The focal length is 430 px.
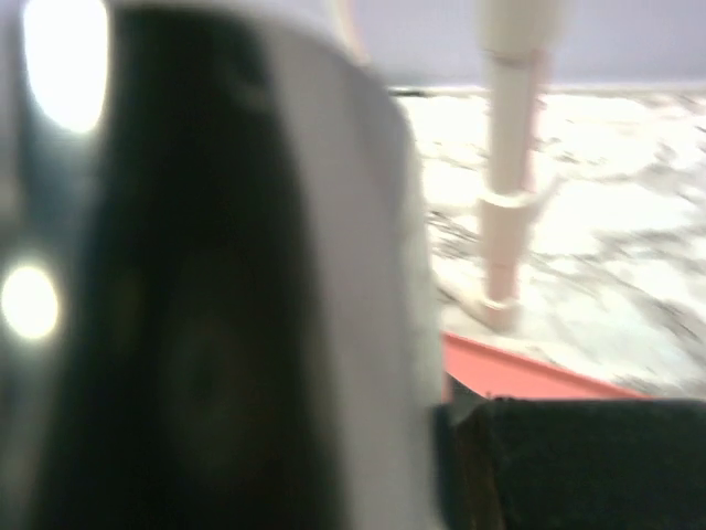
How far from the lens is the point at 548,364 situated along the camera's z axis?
0.344 meters

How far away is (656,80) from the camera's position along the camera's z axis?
48.8cm

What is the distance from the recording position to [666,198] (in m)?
0.407

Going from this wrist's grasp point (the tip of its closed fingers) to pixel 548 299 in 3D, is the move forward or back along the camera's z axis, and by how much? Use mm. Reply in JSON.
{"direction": "forward", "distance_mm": 234}

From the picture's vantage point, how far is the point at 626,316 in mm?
358

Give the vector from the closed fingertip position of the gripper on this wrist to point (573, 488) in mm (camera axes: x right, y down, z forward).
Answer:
(21, -4, -119)

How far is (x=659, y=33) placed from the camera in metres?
0.454

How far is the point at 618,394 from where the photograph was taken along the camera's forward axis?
0.322 metres

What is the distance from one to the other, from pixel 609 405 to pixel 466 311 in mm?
367

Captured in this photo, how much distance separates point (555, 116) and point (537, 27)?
39.7 cm

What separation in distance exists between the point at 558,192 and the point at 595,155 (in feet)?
0.215

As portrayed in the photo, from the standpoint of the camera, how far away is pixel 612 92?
50.2cm

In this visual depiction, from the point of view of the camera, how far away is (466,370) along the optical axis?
14.36 inches

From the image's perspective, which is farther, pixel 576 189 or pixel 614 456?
pixel 576 189

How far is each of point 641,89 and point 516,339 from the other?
34.8 centimetres

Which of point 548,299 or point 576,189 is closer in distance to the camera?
point 548,299

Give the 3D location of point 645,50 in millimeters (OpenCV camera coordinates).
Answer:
(319, -240, 471)

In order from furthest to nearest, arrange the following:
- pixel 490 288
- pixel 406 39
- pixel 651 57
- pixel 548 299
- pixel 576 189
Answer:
pixel 406 39
pixel 651 57
pixel 576 189
pixel 548 299
pixel 490 288

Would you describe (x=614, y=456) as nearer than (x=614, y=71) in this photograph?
Yes

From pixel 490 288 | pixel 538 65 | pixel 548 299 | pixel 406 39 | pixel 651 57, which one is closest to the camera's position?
pixel 538 65

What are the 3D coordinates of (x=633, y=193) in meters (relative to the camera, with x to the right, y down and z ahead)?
(0.272, -0.073, 0.420)

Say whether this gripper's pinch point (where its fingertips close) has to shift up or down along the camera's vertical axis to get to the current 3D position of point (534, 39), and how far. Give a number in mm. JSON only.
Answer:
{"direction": "up", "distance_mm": 105}

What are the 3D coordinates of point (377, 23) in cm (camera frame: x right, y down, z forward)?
(2.8, -31.5, 55.4)

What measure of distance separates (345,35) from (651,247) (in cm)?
43.7

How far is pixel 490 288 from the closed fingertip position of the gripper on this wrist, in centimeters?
21.3

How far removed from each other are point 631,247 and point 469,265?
145mm

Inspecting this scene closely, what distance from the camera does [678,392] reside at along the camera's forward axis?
0.317 m
